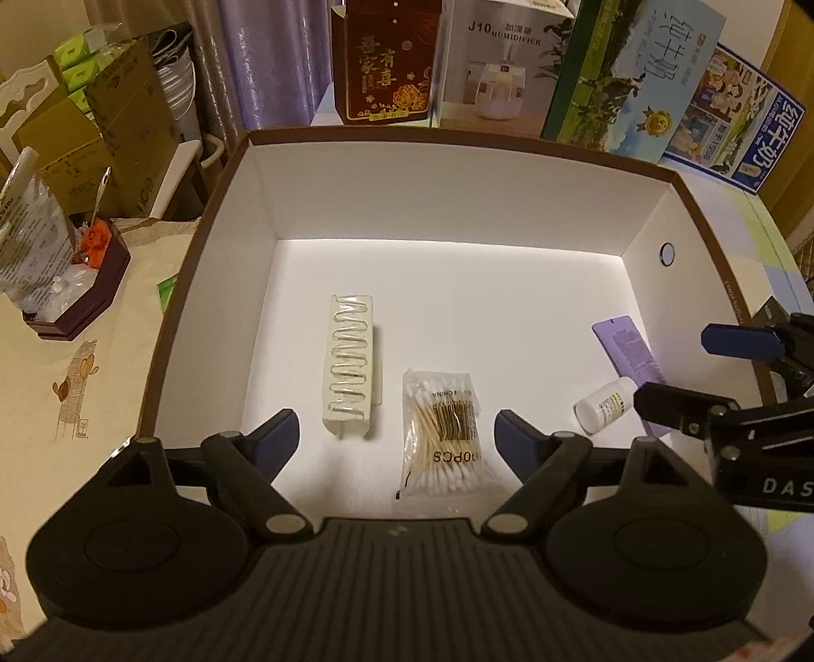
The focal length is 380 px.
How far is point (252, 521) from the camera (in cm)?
6.0
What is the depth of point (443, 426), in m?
0.23
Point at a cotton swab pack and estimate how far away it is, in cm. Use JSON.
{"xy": [441, 433], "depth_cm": 22.6}
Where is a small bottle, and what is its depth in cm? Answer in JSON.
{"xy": [605, 404], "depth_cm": 23.7}
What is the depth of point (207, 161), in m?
1.17
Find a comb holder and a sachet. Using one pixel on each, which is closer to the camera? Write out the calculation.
Comb holder: at (350, 371), depth: about 22.1 cm
Sachet: at (628, 351), depth: about 27.1 cm
Comparison: 22.1 < 27.1
Closer to the camera: comb holder
